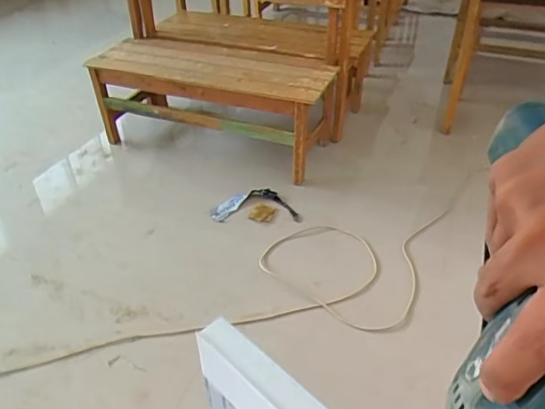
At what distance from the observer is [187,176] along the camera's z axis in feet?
6.907

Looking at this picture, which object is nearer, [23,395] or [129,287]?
[23,395]

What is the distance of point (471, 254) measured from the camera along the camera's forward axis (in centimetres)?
186.0

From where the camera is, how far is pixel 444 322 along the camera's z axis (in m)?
1.751

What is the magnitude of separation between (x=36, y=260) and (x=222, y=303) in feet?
2.183

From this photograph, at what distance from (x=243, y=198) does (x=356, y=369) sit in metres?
0.852

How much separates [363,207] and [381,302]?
0.556 m

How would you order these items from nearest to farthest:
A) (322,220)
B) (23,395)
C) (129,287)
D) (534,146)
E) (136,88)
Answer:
(534,146)
(23,395)
(129,287)
(322,220)
(136,88)

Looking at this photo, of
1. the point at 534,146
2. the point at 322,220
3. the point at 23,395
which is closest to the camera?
the point at 534,146

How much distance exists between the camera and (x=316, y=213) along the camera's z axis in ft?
6.363

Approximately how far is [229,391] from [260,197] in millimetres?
1514

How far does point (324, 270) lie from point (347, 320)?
232 millimetres

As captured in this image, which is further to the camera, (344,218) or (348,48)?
(348,48)

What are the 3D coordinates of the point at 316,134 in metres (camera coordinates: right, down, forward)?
(0.204, -0.322, 2.217)

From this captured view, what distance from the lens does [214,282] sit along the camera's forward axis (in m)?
1.630

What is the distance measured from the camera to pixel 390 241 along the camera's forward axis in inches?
71.65

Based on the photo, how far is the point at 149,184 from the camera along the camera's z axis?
81.10 inches

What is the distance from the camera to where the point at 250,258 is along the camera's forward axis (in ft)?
5.671

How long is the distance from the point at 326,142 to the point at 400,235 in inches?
26.53

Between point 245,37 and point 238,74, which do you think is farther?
point 245,37

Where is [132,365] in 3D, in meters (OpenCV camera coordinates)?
(-0.410, 0.470, 1.382)

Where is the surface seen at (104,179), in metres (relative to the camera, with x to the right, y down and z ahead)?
(-0.772, -0.116, 2.179)

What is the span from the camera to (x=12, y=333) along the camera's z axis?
4.671ft
